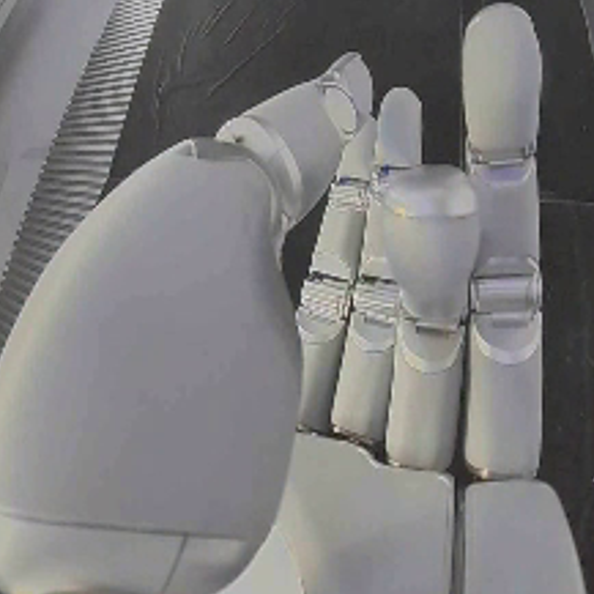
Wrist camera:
1. Compare the depth of the surface at (546, 17) and the surface at (64, 173). Which is farther?
The surface at (64, 173).
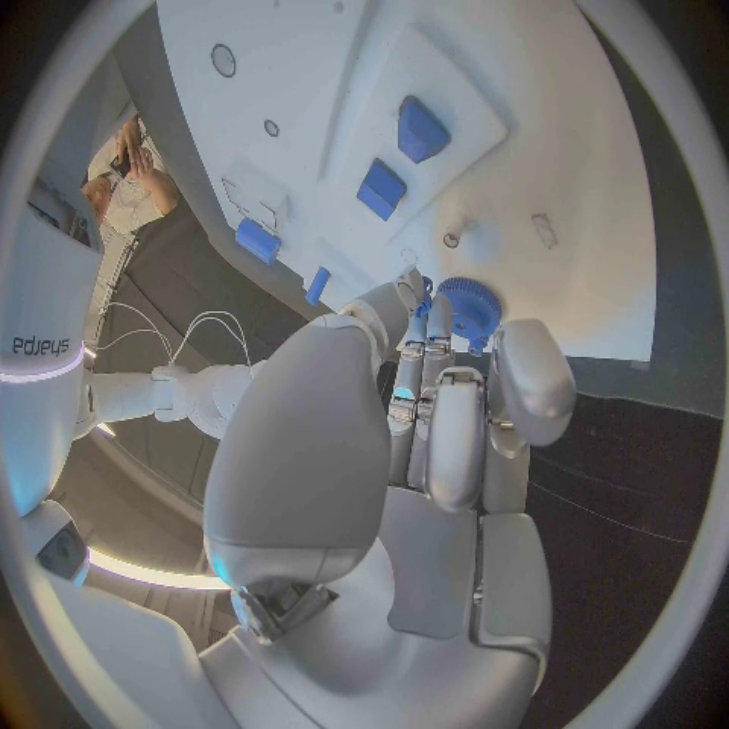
2. Compare the depth of the gear at (468, 312) and the surface at (467, 224). Which is farther?
The gear at (468, 312).
